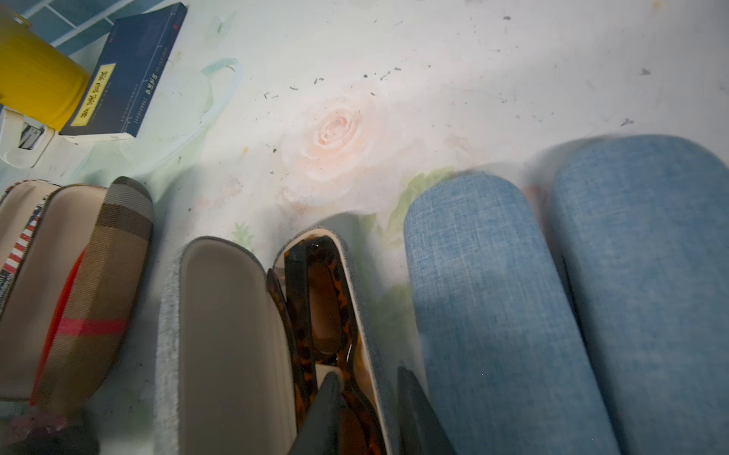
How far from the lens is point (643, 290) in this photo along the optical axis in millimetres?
91

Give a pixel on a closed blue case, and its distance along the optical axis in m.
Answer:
[552, 295], 0.102 m

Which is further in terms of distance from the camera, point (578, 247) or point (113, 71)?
point (113, 71)

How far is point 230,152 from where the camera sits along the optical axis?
239 mm

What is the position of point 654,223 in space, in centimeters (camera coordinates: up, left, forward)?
(0.4, -10.8, 9.5)

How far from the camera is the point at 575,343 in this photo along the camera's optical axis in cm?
9.6

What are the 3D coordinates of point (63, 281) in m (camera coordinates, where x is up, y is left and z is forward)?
(-0.035, 0.232, 0.197)

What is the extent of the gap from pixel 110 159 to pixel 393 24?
13.59 inches

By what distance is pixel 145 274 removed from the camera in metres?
0.230

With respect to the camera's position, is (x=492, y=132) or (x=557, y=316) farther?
(x=492, y=132)

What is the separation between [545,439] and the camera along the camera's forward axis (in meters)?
0.089

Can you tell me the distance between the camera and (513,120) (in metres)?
0.163

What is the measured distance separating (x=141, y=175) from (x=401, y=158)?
280mm

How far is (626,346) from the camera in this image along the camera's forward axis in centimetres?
8.9

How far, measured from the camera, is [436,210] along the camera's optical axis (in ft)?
0.415

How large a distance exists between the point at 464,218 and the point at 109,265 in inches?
9.29

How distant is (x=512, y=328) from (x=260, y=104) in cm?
26.2

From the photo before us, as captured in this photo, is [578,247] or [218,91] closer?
[578,247]
